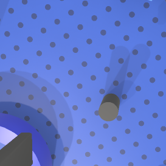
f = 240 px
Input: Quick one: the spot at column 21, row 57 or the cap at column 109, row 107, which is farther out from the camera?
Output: the spot at column 21, row 57
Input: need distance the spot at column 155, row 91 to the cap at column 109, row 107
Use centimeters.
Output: 4.8 centimeters
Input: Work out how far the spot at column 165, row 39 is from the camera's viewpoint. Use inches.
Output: 7.9 inches
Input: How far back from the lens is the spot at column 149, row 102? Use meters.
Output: 0.216 meters
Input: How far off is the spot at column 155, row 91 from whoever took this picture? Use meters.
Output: 0.213 meters
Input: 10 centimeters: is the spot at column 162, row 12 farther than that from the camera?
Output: yes
